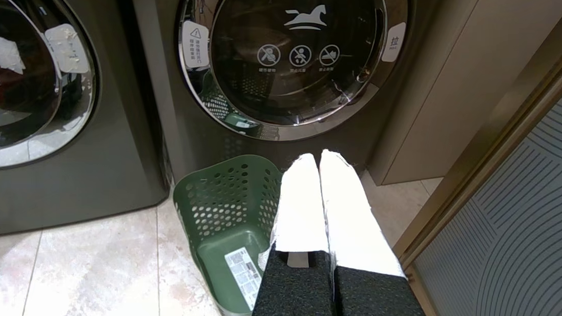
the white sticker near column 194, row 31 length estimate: 4 inches
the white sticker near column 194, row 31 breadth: 2 inches
